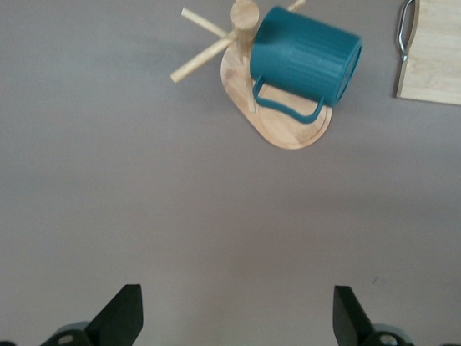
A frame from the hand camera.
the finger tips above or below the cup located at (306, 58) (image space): below
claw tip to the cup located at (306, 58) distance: 24.3 cm
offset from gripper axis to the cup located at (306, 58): 5.7 cm right, 16.9 cm up
